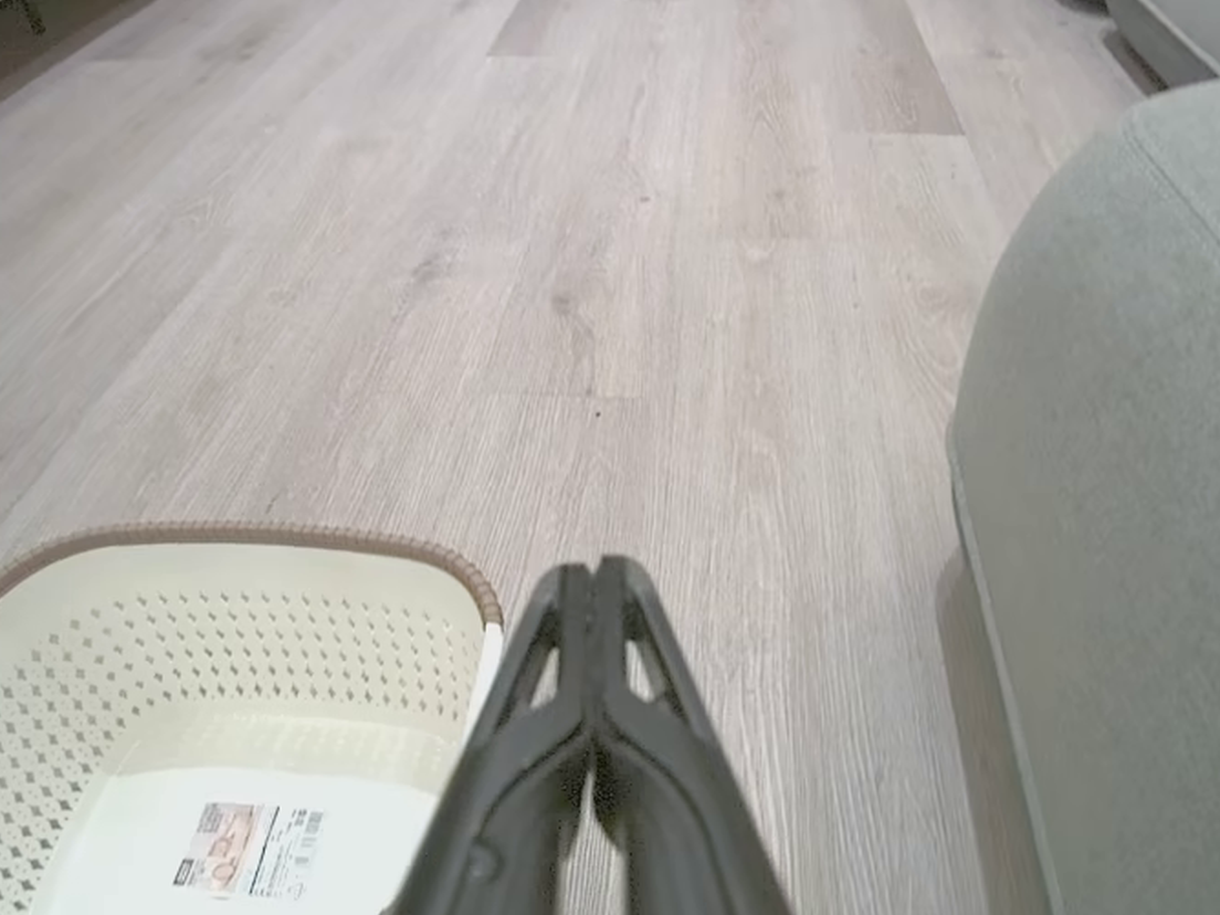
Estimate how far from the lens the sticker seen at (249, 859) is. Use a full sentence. The range from the camera to the sticker seen at (249, 859) is 52.6 cm.
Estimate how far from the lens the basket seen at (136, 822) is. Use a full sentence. The range from the camera to the basket seen at (136, 822) is 54.6 cm.
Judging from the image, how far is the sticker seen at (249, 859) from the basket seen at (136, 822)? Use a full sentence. The distance separating the sticker seen at (249, 859) and the basket seen at (136, 822) is roughly 7.9 cm.
